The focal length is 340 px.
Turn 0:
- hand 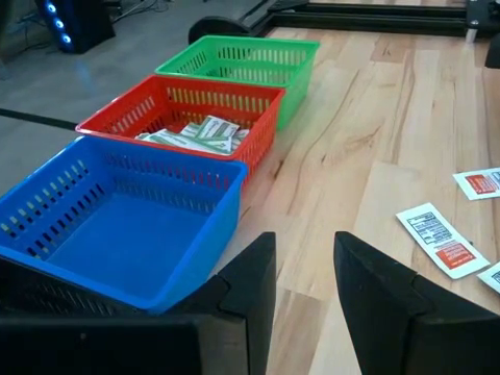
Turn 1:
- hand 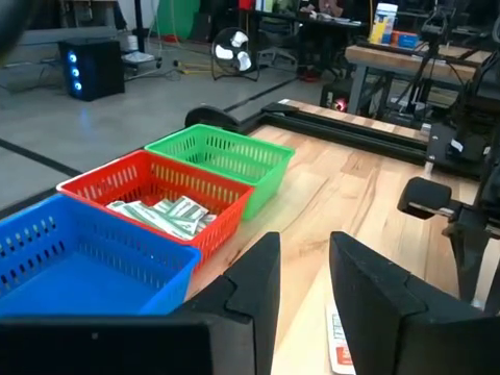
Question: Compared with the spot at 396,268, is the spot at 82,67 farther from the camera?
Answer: yep

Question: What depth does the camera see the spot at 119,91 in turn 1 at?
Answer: Seen from the camera, the spot at 119,91 in turn 1 lies at a depth of 362.6 cm.

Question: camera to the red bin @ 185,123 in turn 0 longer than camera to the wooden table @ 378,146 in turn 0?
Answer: yep

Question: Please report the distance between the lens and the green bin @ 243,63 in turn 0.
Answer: The green bin @ 243,63 in turn 0 has a depth from the camera of 42.7 cm.

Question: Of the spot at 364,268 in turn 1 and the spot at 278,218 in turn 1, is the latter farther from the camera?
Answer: yep

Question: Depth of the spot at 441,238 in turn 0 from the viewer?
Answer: Measured from the camera, the spot at 441,238 in turn 0 is 23.0 cm away.

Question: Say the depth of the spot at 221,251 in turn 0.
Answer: The spot at 221,251 in turn 0 sits 24.4 cm from the camera.

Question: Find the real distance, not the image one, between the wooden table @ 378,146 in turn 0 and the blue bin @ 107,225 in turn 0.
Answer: Straight-line distance, the wooden table @ 378,146 in turn 0 to the blue bin @ 107,225 in turn 0: 25.1 cm.

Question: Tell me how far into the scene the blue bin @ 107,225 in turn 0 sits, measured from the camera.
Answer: The blue bin @ 107,225 in turn 0 is at a depth of 28.3 cm.

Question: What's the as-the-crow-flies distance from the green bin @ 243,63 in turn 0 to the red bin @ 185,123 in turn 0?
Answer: The red bin @ 185,123 in turn 0 lies at a distance from the green bin @ 243,63 in turn 0 of about 11.7 cm.

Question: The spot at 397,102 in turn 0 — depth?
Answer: Along the camera's viewing axis, the spot at 397,102 in turn 0 is 36.7 cm out.

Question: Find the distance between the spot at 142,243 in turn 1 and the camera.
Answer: The camera is separated from the spot at 142,243 in turn 1 by 28.2 cm.

